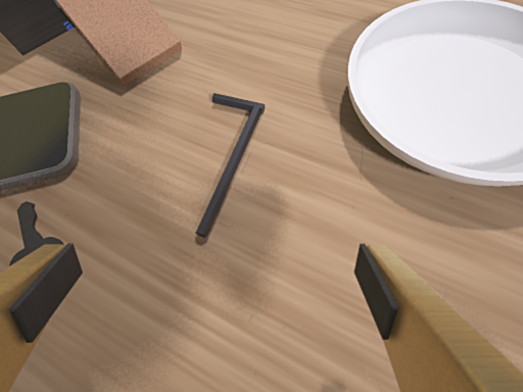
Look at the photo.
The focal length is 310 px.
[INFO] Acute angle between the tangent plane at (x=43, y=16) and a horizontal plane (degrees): 90
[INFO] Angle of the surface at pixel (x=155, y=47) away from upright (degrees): 67
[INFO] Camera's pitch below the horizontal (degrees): 64
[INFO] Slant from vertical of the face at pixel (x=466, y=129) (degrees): 90
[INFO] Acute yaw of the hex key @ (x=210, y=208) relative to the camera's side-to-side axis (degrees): 70
